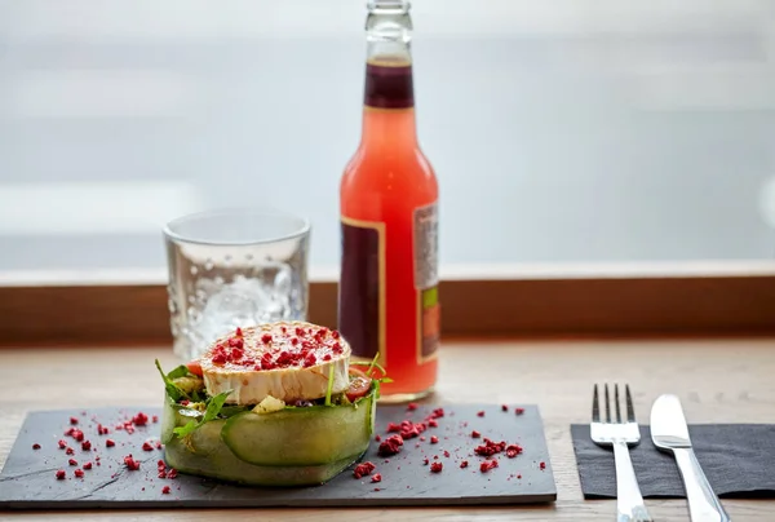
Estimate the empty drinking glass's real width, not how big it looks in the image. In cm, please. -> 8.0
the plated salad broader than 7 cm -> yes
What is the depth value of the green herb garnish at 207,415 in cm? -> 90.7
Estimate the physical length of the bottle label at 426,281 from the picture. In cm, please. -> 9.1
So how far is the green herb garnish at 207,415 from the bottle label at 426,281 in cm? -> 18.9
